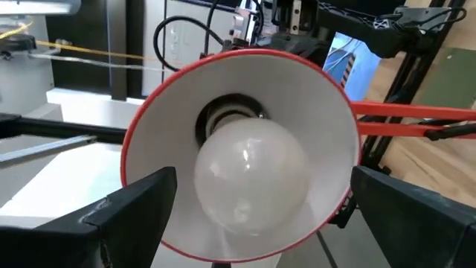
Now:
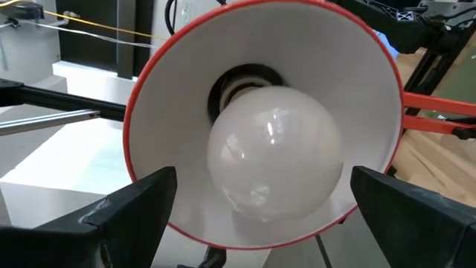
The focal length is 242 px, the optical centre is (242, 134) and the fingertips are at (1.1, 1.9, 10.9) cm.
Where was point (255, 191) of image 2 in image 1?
[238, 210]
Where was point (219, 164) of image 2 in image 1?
[205, 186]
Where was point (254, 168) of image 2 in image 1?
[235, 190]
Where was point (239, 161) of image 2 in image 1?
[222, 184]
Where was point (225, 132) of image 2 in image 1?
[209, 158]
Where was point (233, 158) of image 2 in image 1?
[217, 181]
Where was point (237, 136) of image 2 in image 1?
[219, 163]
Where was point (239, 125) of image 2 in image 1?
[220, 153]
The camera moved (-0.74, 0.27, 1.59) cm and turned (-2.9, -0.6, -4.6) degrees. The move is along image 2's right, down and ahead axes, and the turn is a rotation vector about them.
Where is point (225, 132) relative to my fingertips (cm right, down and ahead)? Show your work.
Same point in image 1: (209, 158)
Lens distortion: small, but the parallax is too slight for a reliable depth
Depth by eye ≈ 11.2 cm
Right of the camera = (x - centre x) × depth / focal length = (225 - 242) × 11.2 / 242 = -0.8 cm
Down from the camera = (y - centre y) × depth / focal length = (132 - 134) × 11.2 / 242 = -0.1 cm
From the fingertips = (right, down, depth) - fingertips = (-0.8, -0.1, 11.2) - (1.1, 1.9, 10.9) = (-1.9, -2.0, 0.3) cm
If I closed now, would that point be between the fingertips? maybe
